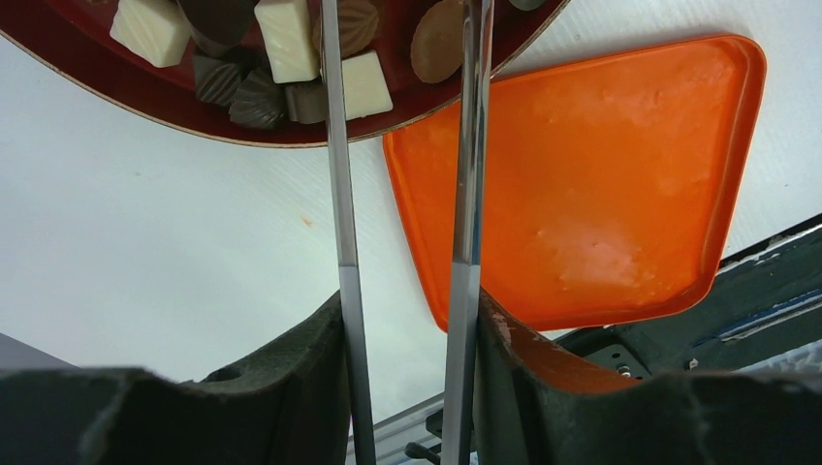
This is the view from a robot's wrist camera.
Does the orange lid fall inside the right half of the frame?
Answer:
yes
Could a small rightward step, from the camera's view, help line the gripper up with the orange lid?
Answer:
yes
